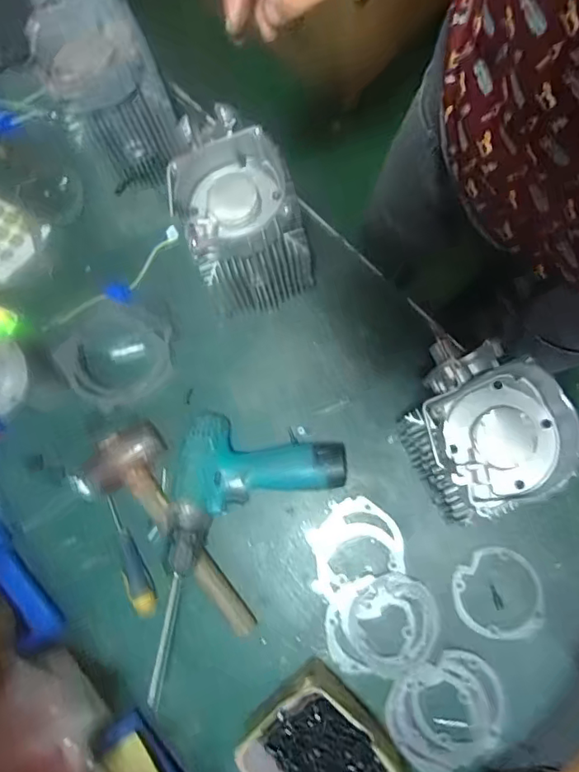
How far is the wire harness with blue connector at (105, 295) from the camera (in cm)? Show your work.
Endpoints: (48, 330), (176, 228)
Real size: about 21.6 cm
Apparent size = sqrt((176 - 48)^2 + (330 - 228)^2) = 164 px
Focal length: about 540 px
Distance from the camera = focal length * real size / apparent size = 540 * 21.6 / 164 = 71.1 cm
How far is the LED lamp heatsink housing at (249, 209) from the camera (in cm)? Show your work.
Endpoints: (186, 115), (260, 310)
Real size: about 24.2 cm
Apparent size = sqrt((260 - 186)^2 + (310 - 115)^2) = 209 px
Distance from the camera = focal length * real size / apparent size = 540 * 24.2 / 209 = 62.5 cm
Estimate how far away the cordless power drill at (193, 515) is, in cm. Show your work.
Endpoints: (346, 453), (148, 690)
Real size: about 35.3 cm
Apparent size = sqrt((346 - 148)^2 + (690 - 453)^2) = 309 px
Distance from the camera = focal length * real size / apparent size = 540 * 35.3 / 309 = 61.7 cm
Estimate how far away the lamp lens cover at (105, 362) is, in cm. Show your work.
Endpoints: (52, 356), (172, 356)
Real size: about 15.1 cm
Apparent size = 172 - 52 = 120 px
Distance from the camera = focal length * real size / apparent size = 540 * 15.1 / 120 = 68.0 cm
